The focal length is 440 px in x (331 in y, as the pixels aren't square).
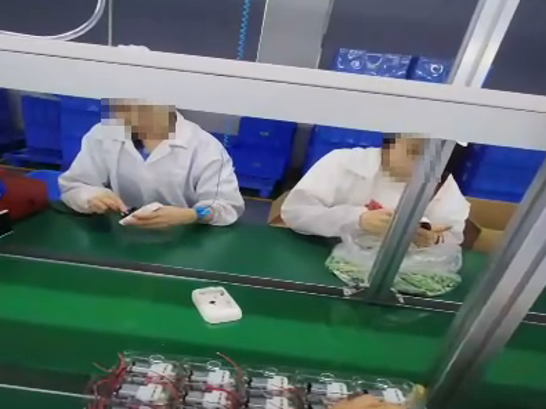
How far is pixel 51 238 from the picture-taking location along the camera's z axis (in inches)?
38.87

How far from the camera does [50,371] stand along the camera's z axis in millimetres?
660

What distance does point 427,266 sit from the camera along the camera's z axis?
0.939m

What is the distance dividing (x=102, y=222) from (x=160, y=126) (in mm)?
356

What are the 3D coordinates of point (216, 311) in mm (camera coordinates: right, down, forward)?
(-93, 234, 699)

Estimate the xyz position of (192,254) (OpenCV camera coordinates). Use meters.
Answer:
(-0.199, 0.164, 1.062)

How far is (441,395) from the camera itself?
46.2cm

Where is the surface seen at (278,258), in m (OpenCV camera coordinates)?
(0.014, 0.183, 1.087)

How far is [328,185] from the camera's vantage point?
1135 mm

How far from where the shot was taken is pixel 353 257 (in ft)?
2.901

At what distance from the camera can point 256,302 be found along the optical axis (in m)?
0.755

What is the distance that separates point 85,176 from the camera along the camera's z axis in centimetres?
119.4

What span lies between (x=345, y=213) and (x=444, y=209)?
0.324 metres

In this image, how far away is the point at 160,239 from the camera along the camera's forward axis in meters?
1.100
